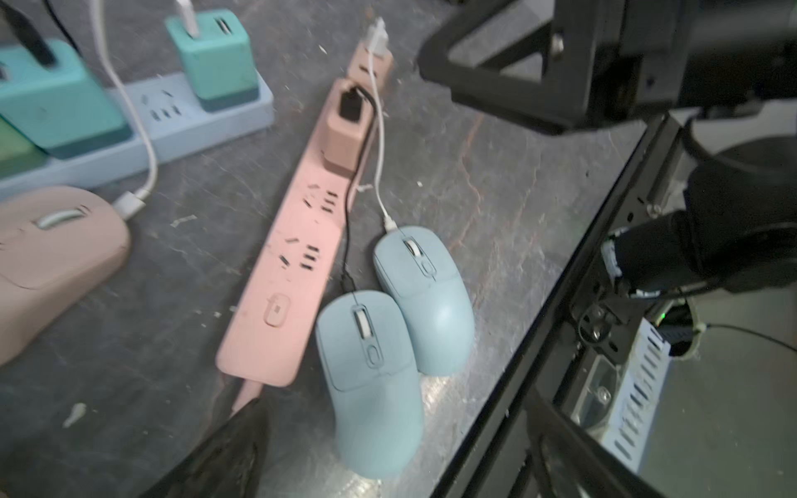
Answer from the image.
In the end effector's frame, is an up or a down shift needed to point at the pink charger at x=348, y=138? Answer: It's up in the gripper's frame.
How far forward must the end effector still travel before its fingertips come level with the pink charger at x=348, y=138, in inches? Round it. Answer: I'd say 5 inches.
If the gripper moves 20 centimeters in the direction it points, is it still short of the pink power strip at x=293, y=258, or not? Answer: no
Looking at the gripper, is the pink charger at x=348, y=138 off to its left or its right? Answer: Left, no doubt.
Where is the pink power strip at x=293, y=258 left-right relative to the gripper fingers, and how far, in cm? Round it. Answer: 7 centimeters left.
